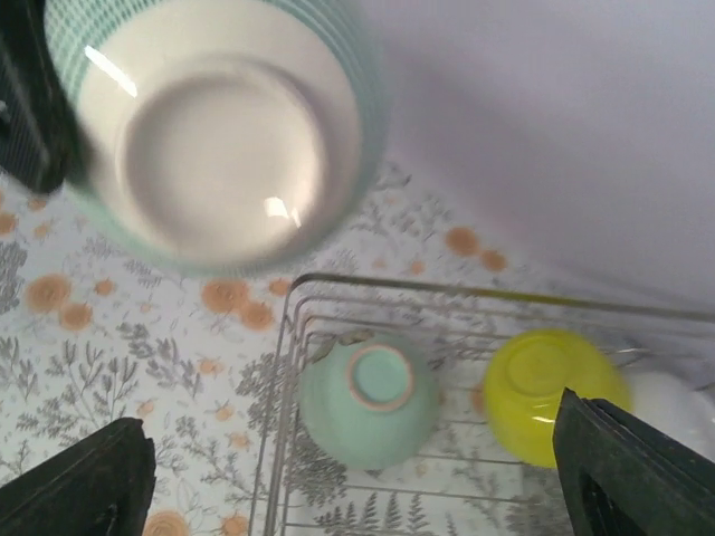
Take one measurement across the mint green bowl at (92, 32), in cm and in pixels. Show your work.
Real span ≈ 7.7 cm
Edges: (83, 137), (385, 137)
Span in pixels = 385 - 83 = 302 px
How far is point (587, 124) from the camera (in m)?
0.392
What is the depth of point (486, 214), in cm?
53.8
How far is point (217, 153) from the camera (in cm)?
11.3
